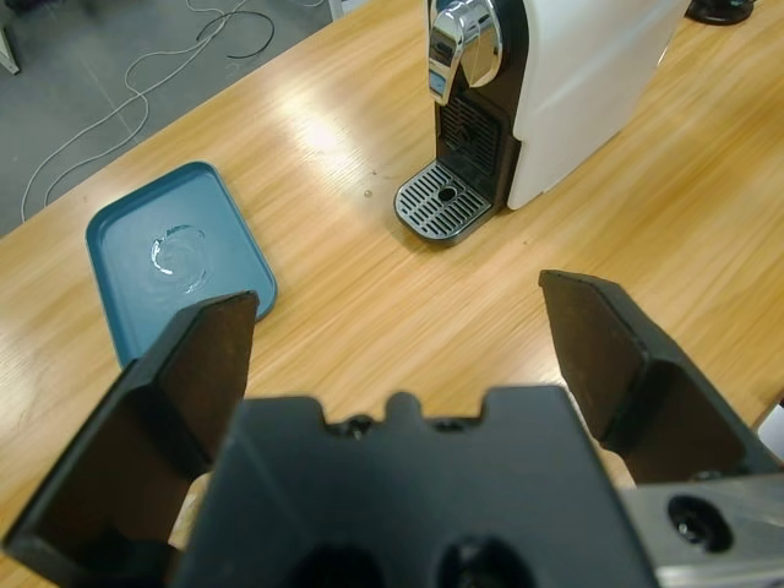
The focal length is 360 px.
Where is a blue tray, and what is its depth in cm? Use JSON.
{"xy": [173, 245], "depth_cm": 41.2}
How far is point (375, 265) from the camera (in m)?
0.378
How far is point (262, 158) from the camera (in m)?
0.448
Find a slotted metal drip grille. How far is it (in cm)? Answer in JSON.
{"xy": [439, 219], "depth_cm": 36.0}
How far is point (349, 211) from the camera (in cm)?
40.6
